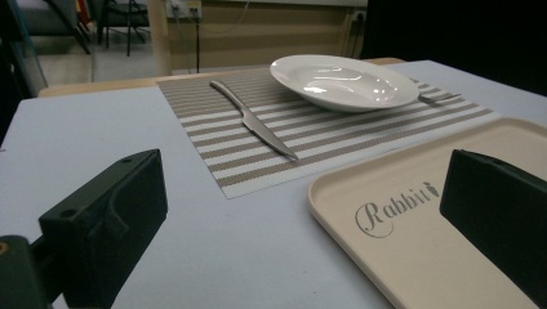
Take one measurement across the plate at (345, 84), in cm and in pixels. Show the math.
Actual span ≈ 19.7 cm
Opposite edges: (271, 72), (416, 96)
Span in pixels = √((416 - 271)² + (96 - 72)²) = 147 px
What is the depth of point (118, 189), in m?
0.067
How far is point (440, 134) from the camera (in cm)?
35.9
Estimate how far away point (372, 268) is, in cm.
16.9
